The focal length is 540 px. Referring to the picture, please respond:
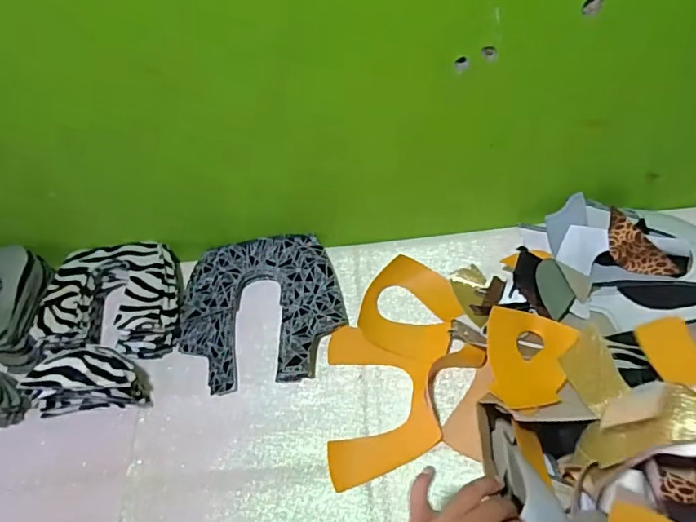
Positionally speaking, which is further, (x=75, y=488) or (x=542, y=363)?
(x=75, y=488)

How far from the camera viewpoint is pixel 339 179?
628mm

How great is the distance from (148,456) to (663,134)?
66.5cm

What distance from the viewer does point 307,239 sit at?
27.20 inches

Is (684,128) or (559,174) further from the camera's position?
(559,174)

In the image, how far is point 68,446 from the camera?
24.48 inches

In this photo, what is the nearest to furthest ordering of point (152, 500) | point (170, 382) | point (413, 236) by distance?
point (152, 500)
point (170, 382)
point (413, 236)

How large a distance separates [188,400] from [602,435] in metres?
0.443

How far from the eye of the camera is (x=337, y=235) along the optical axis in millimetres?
713

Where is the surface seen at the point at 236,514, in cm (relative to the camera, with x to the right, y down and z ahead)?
(-11.4, 25.9, 55.6)

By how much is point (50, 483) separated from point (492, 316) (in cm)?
51.1

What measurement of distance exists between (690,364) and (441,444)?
24.9cm

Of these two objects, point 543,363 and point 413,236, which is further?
point 413,236

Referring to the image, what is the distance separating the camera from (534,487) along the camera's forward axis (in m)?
0.440

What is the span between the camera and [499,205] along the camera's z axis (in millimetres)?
678

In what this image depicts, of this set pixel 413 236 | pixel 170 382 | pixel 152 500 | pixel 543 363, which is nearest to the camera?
pixel 543 363

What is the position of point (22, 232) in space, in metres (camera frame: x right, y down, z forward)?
(-0.414, -0.037, 0.710)

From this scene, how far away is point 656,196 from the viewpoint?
2.137ft

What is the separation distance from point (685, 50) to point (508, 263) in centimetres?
27.8

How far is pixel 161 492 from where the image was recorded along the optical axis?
0.588 m

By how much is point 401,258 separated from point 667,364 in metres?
0.314

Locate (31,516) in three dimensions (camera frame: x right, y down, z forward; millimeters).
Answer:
(-335, 271, 589)

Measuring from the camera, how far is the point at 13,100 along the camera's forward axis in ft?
1.745
